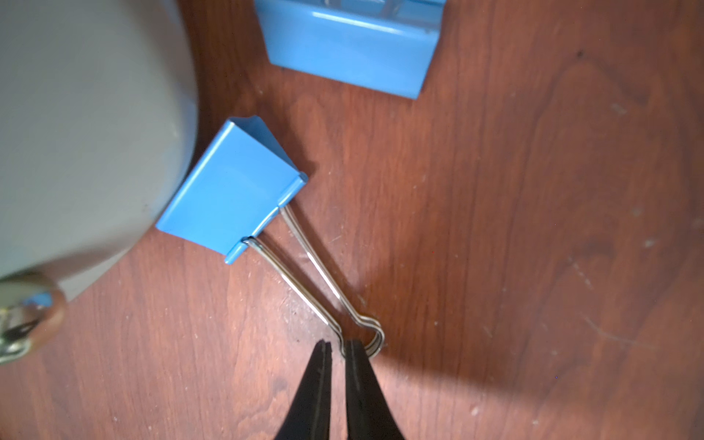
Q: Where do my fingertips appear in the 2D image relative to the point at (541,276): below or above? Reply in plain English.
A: The fingertips appear below the point at (541,276) in the 2D image.
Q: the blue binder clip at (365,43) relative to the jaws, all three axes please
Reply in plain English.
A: To bring the fingertips to the blue binder clip at (365,43), the gripper must move 0.6 centimeters right, 9.7 centimeters up and 1.8 centimeters forward.
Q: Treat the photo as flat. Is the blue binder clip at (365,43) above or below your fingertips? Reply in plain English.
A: The blue binder clip at (365,43) appears above the fingertips in the photo.
